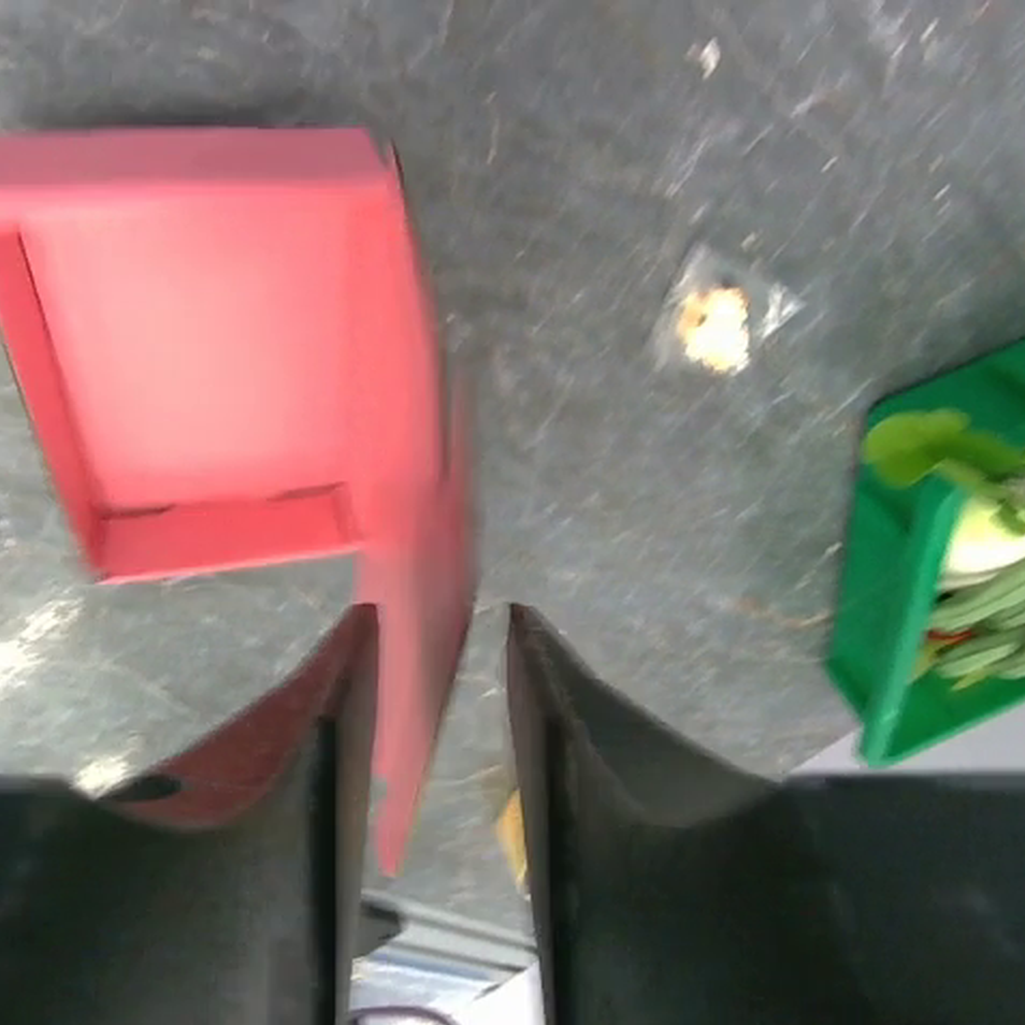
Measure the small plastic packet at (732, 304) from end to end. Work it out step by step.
Actual size: about 3.8 cm
Endpoints: (702, 366), (752, 266)
Size in pixels = sqrt((752 - 702)^2 + (366 - 266)^2) = 112 px
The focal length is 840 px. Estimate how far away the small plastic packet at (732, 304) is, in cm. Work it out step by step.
Depth = focal length * actual size / size in pixels = 840 * 3.8 / 112 = 28.5 cm
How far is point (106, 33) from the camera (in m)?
0.182
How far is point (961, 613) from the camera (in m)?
0.353
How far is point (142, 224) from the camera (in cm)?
20.6
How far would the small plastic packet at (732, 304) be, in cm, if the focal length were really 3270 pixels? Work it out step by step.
Depth = focal length * actual size / size in pixels = 3270 * 3.8 / 112 = 110.9 cm
